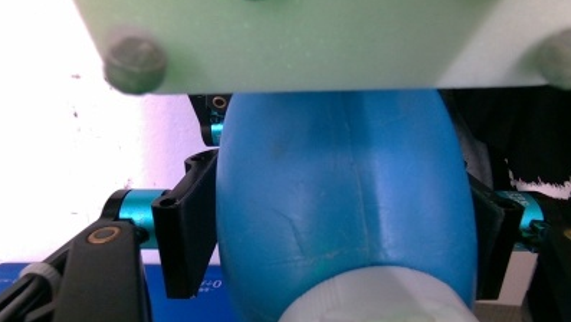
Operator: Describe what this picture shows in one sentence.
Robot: A close-up view from a gripper shows its black fingers with teal parts on either side of a rounded blue container with a white cap-like part at the bottom of the frame, while a pale greenish plate crosses the top.
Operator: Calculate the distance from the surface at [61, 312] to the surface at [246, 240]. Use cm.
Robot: The distance is about 3.2 cm.
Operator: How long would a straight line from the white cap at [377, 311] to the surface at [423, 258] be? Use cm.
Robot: It comes to 1.7 cm.
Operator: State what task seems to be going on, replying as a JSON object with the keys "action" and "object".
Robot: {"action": "grasping or holding", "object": "blue container with a white top"}
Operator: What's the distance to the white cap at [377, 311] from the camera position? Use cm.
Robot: The white cap at [377, 311] sits about 5.0 cm away.
